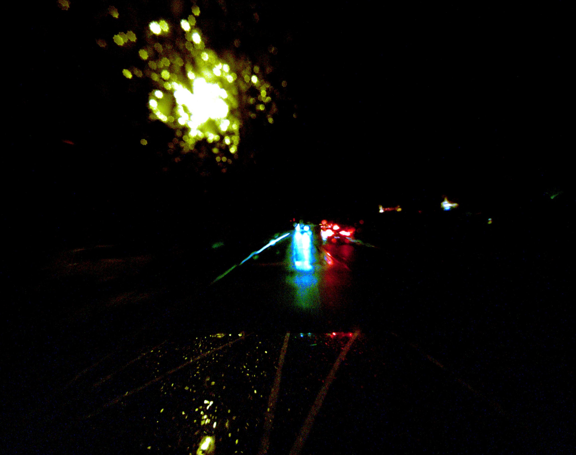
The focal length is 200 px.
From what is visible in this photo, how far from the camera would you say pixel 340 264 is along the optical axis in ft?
28.0

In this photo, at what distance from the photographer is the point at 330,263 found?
8589 mm

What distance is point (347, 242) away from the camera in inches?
647

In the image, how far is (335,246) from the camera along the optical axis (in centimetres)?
1454

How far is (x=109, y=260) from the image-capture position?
19.9 feet

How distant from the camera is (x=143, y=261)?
23.4 feet

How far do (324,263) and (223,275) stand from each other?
420 centimetres

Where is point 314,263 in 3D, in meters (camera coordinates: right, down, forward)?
(1.11, 1.47, 8.82)

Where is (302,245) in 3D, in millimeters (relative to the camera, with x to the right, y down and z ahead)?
(1052, 1210, 15506)

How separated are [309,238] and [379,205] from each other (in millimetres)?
28459

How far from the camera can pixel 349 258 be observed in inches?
383

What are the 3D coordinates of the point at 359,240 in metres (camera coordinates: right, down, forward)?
(6.44, 0.97, 18.55)

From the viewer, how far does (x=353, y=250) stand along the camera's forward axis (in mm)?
12658

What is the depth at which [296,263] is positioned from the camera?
9.25 metres
